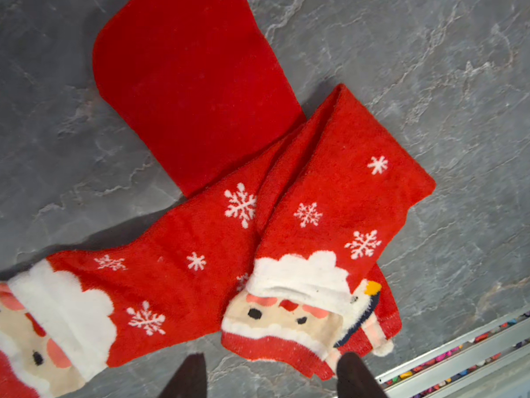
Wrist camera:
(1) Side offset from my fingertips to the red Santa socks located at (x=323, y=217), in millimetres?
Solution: 33 millimeters to the right
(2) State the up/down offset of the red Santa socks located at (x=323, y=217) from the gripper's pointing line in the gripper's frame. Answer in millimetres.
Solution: 5 millimeters up
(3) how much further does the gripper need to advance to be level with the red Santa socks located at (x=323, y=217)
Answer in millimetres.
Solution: 84 millimeters
